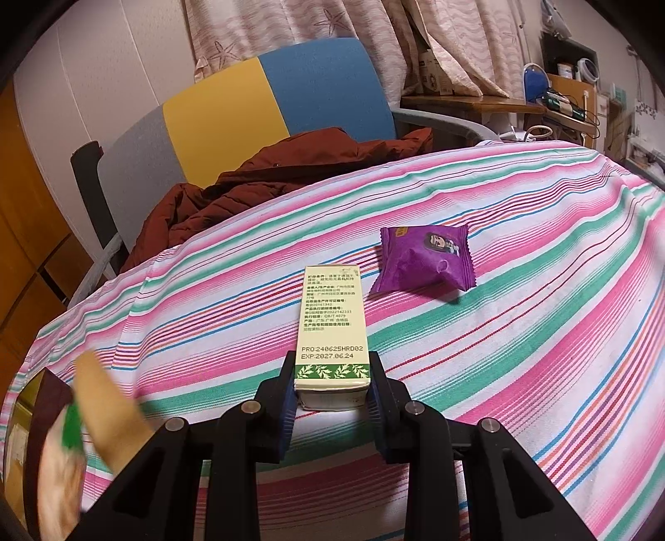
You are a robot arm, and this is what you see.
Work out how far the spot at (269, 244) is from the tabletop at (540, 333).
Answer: 9.0 inches.
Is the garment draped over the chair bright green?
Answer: No, it is a reddish-brown colour.
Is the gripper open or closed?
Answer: Partly open, around a carton
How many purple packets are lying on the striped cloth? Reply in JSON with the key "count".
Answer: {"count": 1}
